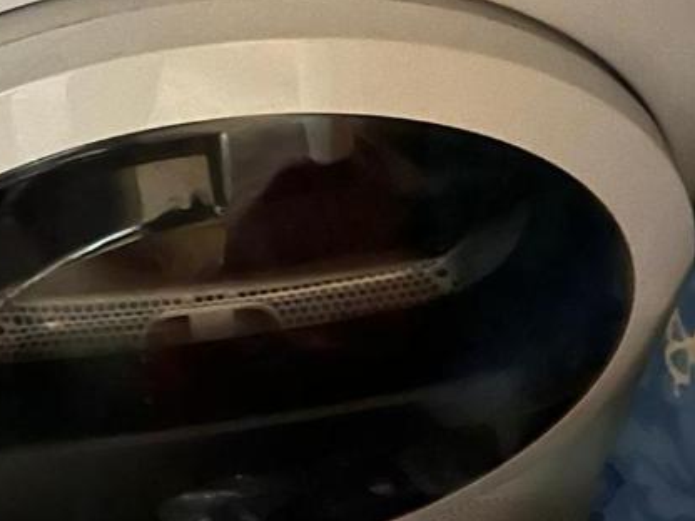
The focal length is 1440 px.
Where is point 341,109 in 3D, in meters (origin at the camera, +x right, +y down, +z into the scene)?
(0.00, -0.07, 0.63)

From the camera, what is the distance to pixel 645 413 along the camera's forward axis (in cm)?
81

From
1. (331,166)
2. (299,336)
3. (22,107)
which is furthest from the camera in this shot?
(299,336)

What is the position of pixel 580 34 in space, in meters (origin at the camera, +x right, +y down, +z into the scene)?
(0.11, -0.11, 0.68)

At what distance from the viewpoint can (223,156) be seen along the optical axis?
2.29 feet

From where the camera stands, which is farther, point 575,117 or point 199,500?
point 199,500

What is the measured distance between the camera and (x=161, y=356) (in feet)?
2.85

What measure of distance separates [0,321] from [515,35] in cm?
35

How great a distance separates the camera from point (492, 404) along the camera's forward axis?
35.0 inches

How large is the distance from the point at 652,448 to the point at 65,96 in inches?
15.8

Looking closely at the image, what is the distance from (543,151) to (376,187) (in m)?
0.11

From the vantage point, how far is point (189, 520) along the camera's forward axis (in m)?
0.94

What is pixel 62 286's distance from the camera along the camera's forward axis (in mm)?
810

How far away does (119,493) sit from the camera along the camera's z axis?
2.99 ft

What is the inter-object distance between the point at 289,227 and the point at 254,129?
109 millimetres

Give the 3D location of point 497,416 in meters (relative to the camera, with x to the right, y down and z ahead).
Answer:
(0.09, 0.09, 0.89)

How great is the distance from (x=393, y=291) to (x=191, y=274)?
121mm

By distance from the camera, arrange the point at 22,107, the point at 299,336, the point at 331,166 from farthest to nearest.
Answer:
1. the point at 299,336
2. the point at 331,166
3. the point at 22,107

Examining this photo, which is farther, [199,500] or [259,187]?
[199,500]

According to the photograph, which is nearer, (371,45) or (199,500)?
(371,45)

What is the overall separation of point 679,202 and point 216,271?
0.26 m

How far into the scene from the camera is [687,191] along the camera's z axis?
77 cm

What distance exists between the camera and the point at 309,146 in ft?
2.30
